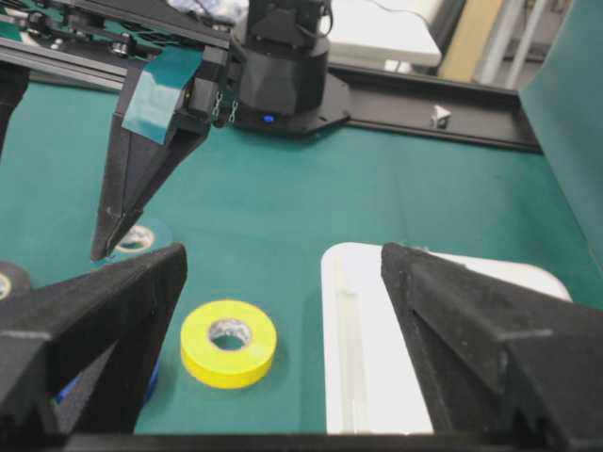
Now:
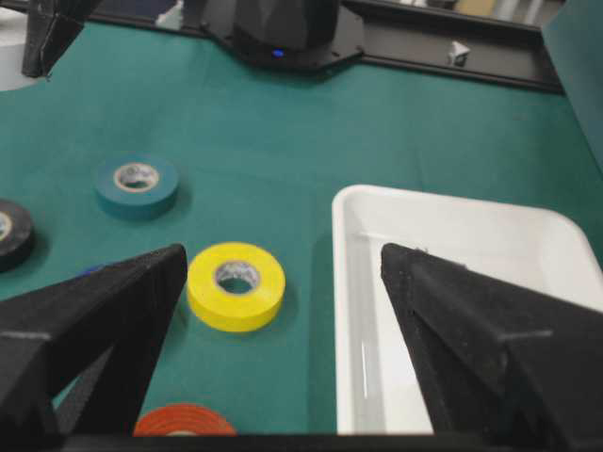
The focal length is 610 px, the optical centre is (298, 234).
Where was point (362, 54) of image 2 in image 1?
[348, 118]
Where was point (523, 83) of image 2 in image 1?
[503, 144]
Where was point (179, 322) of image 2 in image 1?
[171, 377]
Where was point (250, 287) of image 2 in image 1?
[242, 344]
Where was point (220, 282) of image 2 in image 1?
[212, 339]
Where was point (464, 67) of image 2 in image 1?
[447, 129]
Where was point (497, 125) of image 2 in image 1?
[480, 184]
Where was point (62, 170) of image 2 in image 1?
[60, 232]
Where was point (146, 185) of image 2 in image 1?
[141, 245]
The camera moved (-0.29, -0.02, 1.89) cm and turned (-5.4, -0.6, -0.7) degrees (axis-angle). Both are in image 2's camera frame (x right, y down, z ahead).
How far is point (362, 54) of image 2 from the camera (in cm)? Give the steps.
Match in image 1: (348, 118)
Lens distortion: small
Without the rotation = (348, 118) rotated by (5.4, 0.6, 0.7) degrees = (357, 58)
Disparity in x = 357 − 362 = -5 px, too small to triangulate
Depth by eye ≈ 74.7 cm
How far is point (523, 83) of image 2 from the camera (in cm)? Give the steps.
Match in image 1: (503, 144)
Lens distortion: small
Without the rotation = (503, 144) rotated by (5.4, 0.6, 0.7) degrees = (515, 86)
Disparity in x = 515 − 523 = -8 px, too small to triangulate
Depth by eye ≈ 77.9 cm
